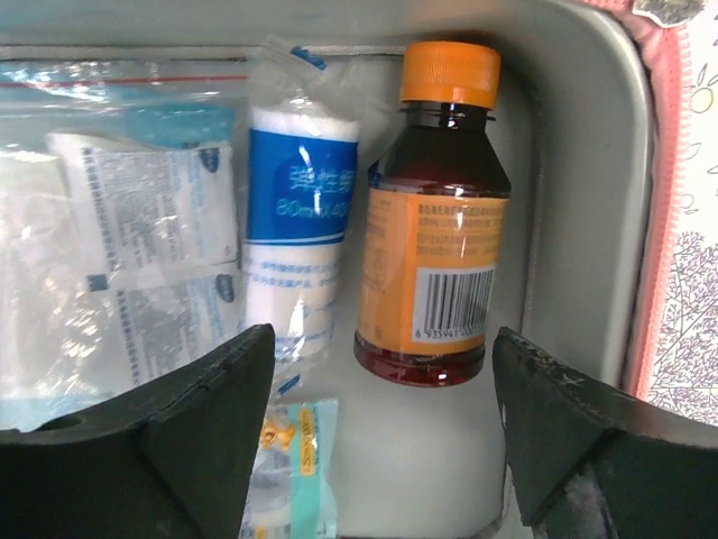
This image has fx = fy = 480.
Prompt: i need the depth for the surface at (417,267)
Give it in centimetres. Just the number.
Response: 14.0

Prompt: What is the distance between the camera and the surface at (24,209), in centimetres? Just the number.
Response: 16.7

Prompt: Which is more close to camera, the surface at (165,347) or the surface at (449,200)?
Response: surface at (449,200)

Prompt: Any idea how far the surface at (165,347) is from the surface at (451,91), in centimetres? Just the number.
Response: 13.2

